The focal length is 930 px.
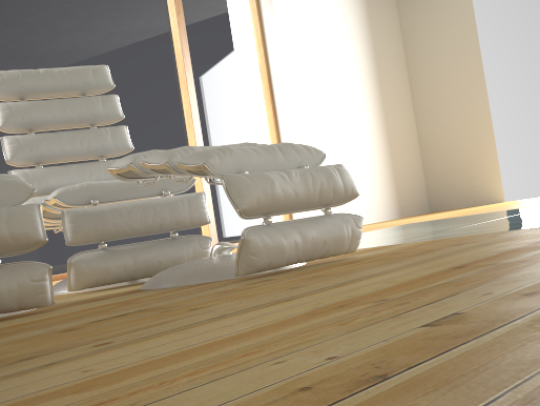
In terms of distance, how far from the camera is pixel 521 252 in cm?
209

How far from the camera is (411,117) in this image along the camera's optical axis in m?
8.79

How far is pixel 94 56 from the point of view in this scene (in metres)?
5.73

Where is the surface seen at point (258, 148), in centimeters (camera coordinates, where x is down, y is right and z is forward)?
(-17, -3, 286)

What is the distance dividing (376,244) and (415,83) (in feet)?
17.8

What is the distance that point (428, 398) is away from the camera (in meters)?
0.73

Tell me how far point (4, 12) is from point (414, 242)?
300 centimetres

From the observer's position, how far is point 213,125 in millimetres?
6606

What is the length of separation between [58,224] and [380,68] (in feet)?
17.5

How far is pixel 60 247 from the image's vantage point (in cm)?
530

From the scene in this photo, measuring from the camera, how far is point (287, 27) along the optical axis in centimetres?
728

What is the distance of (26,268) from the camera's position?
250cm

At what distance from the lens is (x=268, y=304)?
1.75 m

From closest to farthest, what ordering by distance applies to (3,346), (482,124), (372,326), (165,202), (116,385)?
1. (116,385)
2. (372,326)
3. (3,346)
4. (165,202)
5. (482,124)

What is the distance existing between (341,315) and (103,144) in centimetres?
275

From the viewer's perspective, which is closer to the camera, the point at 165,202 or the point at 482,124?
the point at 165,202

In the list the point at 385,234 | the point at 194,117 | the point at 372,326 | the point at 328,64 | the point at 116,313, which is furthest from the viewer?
the point at 328,64

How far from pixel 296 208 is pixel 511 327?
1.77 m

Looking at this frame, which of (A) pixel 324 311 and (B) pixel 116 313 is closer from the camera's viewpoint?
(A) pixel 324 311

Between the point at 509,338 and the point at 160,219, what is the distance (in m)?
2.48

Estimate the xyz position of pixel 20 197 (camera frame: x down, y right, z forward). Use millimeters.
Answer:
(-16, -706, 2611)

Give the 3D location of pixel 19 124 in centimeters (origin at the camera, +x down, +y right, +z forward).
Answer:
(-33, -106, 388)
